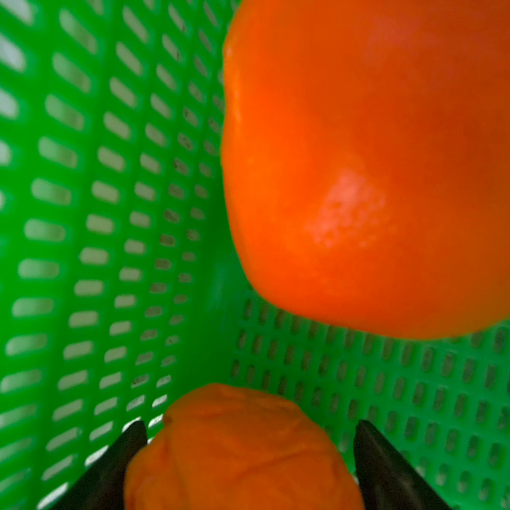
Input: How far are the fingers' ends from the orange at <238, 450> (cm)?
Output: About 2.0 cm
